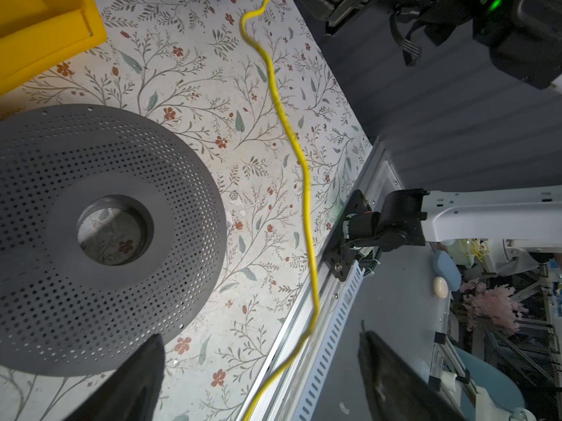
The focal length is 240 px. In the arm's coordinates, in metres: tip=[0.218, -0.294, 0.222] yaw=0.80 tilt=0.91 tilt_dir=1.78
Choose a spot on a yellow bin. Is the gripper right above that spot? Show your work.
Yellow bin: pixel (5, 40)
Where the gripper would land: (164, 309)
Error right in the picture ≈ -0.134 m
Error up in the picture ≈ 0.196 m
Picture right, in the arm's axes = (cos(yaw), sin(yaw)) = (cos(0.80), sin(0.80)) = (0.697, 0.717)
Picture up, in the arm's axes = (-sin(yaw), cos(yaw)) = (-0.717, 0.697)
Move = error right × picture right + error up × picture up = -0.134 × (0.697, 0.717) + 0.196 × (-0.717, 0.697) = (-0.234, 0.041) m
Target = tip + move = (0.218, -0.294) + (-0.234, 0.041) = (-0.016, -0.253) m
Distance to move = √((-0.234)² + 0.041²) = 0.238 m
Lined up (within 0.02 m)? 0.238 ≥ 0.02, so no
